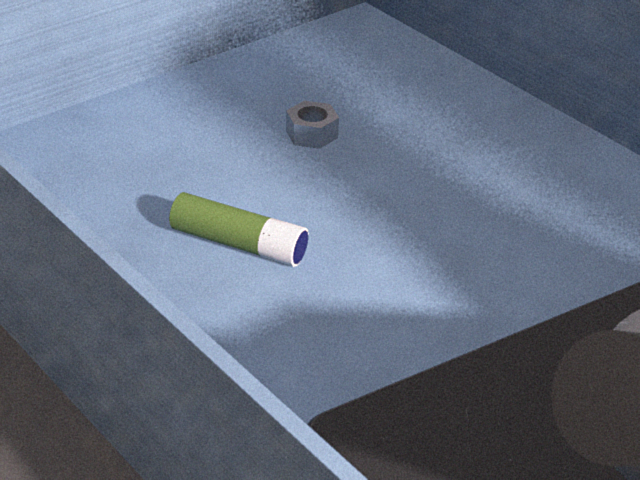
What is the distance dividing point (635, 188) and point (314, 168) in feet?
0.42

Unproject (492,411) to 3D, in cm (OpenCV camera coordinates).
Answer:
(5.3, 5.2, 38.3)

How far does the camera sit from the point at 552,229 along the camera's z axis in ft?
1.55

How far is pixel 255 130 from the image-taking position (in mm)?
522

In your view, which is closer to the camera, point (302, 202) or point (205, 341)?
point (205, 341)

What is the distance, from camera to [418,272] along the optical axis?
0.45m

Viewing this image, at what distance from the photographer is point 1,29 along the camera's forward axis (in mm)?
492

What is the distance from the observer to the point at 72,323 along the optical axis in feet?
1.22

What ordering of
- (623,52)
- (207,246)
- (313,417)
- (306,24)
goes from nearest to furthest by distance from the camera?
(313,417), (207,246), (623,52), (306,24)

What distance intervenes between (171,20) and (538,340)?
0.23 m

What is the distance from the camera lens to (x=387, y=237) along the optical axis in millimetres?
466

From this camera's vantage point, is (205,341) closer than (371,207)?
Yes

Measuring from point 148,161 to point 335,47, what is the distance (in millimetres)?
125

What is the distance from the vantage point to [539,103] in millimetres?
547

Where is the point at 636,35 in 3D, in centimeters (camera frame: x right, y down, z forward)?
(12.5, -8.1, 49.4)

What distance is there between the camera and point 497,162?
0.51 m

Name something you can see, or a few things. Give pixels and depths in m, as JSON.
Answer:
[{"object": "battery", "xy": [239, 228], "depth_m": 0.448}]

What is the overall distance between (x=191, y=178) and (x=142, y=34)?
0.08 metres
